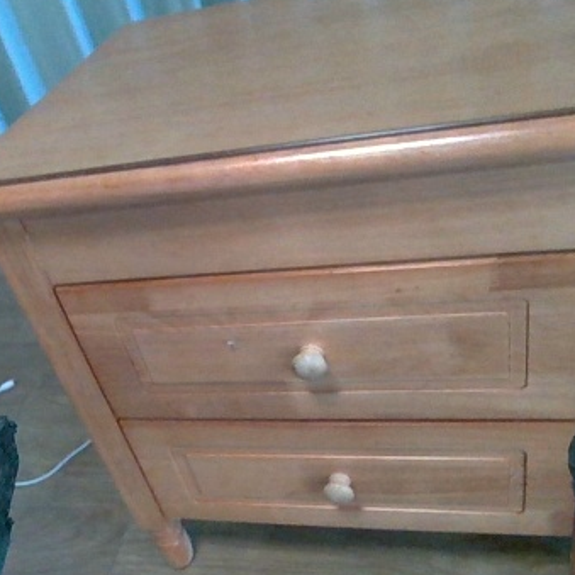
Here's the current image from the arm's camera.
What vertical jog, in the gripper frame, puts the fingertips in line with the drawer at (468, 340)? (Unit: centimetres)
down by 19.4
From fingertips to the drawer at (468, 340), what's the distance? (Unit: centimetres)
39.1
